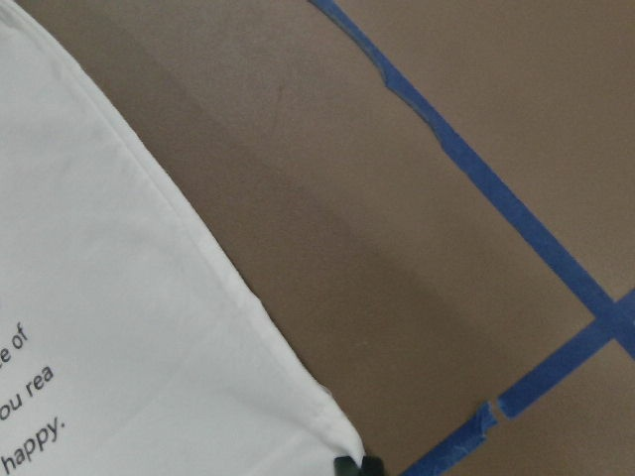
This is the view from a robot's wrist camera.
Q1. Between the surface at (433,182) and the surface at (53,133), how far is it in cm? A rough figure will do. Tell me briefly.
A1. Estimated: 19cm.

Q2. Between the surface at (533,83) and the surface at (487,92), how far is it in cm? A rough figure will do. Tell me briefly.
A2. Estimated: 2cm.

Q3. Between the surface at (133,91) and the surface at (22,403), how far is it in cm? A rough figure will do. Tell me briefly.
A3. Estimated: 16cm.

